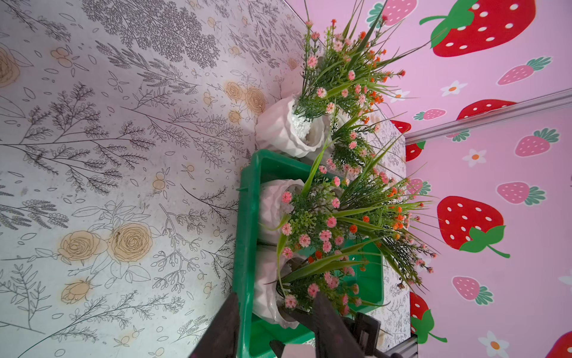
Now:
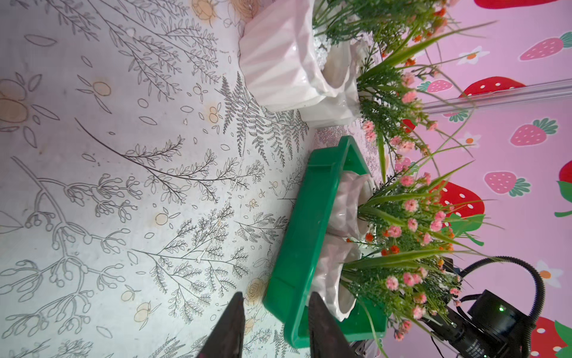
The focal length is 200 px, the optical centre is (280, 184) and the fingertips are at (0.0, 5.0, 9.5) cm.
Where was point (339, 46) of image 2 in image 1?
[315, 119]
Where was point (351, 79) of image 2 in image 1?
[326, 137]
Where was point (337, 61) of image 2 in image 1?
[316, 127]
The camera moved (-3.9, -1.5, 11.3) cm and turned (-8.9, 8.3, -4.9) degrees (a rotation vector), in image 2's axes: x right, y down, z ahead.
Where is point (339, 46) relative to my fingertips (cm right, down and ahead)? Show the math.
Match in image 1: (315, 119)
Lens distortion: small
Corrected for the turn = (315, 119) rotated by (8.9, -8.3, 4.9) degrees = (294, 86)
Shift in x = 294 − 339 = -45 px
Pixels from centre = 294 − 280 = 14 px
Depth = (focal length × move right − pixels from centre × move ahead) ÷ shift = (200 × (-3.9) − 14 × 11.3) ÷ (-45) = (-780 − 158.2) ÷ (-45) = -938.2 ÷ (-45) = 20.8 cm
Right of the camera ≈ 6.2 cm
Down from the camera ≈ -13.5 cm
Offset = (right, down, depth) − fingertips = (6.2, -13.5, 20.8) − (0.0, 5.0, 9.5) = (6.2, -18.5, 11.3) cm
Would closing now pinch that exact spot? no
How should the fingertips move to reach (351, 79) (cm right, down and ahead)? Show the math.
Match in image 1: (326, 137)
Lens distortion: small
Corrected for the turn = (326, 137) rotated by (8.9, -8.3, 4.9) degrees = (303, 107)
Shift in x = 303 − 351 = -48 px
Pixels from centre = 303 − 280 = 23 px
Depth = (focal length × move right − pixels from centre × move ahead) ÷ shift = (200 × (-3.9) − 23 × 11.3) ÷ (-48) = (-780 − 259.9) ÷ (-48) = -1039.9 ÷ (-48) = 21.7 cm
Right of the camera ≈ 7.8 cm
Down from the camera ≈ -10.7 cm
Offset = (right, down, depth) − fingertips = (7.8, -10.7, 21.7) − (0.0, 5.0, 9.5) = (7.8, -15.7, 12.2) cm
Would closing now pinch that exact spot? no
